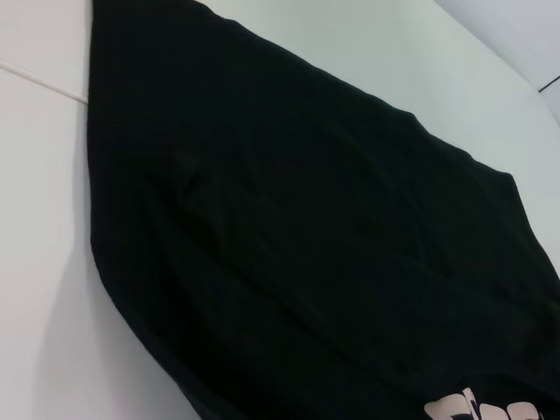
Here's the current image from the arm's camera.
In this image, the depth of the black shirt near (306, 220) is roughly 34.6 cm.
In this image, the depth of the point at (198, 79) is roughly 35.2 cm.
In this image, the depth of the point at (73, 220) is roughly 24.2 cm.
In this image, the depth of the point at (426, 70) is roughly 67.2 cm.
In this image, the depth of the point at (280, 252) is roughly 31.2 cm.
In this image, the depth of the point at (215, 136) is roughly 33.2 cm.
